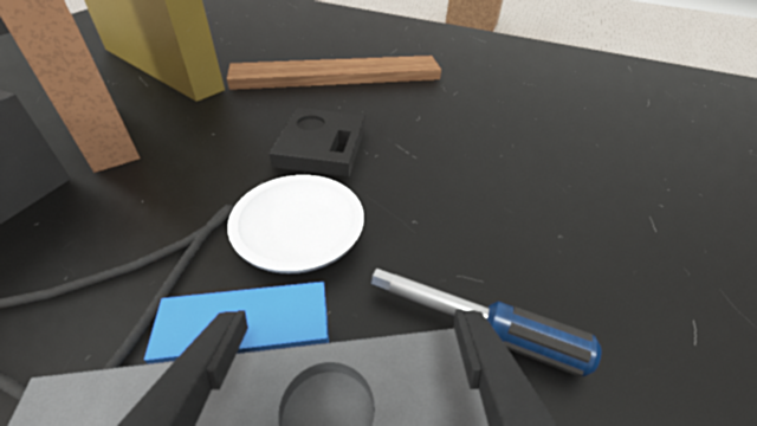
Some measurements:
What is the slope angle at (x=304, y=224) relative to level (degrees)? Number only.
0
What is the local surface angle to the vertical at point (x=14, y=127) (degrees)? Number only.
0
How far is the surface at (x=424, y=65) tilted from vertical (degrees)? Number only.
88
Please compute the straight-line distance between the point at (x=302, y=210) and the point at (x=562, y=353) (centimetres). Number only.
16
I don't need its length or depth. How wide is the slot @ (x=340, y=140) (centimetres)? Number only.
1
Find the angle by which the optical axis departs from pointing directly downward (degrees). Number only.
46
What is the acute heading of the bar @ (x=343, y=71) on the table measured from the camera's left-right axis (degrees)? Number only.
11
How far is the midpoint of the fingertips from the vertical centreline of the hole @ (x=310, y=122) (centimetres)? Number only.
20
